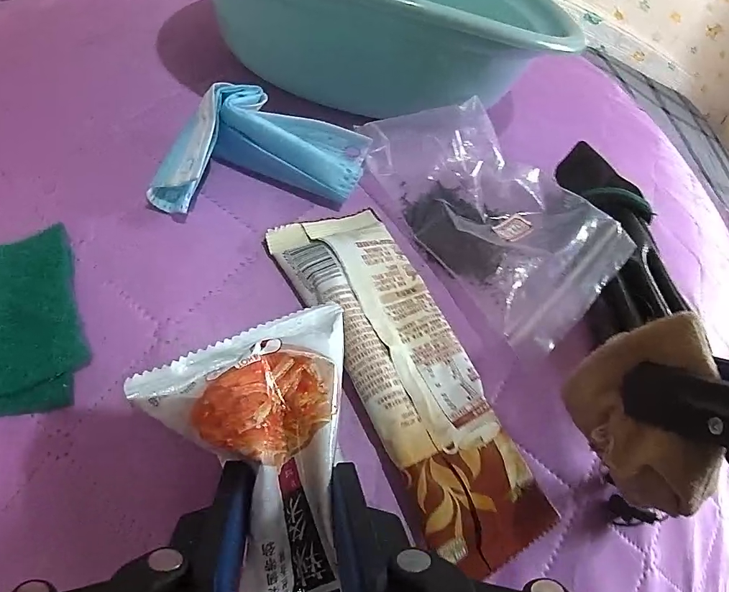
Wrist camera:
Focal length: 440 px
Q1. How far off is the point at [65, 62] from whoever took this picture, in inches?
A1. 9.0 in.

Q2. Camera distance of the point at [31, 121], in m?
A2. 0.192 m.

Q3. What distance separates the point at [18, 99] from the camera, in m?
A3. 0.200 m.

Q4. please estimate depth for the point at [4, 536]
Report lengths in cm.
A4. 9.4 cm.

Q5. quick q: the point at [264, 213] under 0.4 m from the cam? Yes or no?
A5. Yes.

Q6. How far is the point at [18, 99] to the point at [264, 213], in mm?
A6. 194 mm.

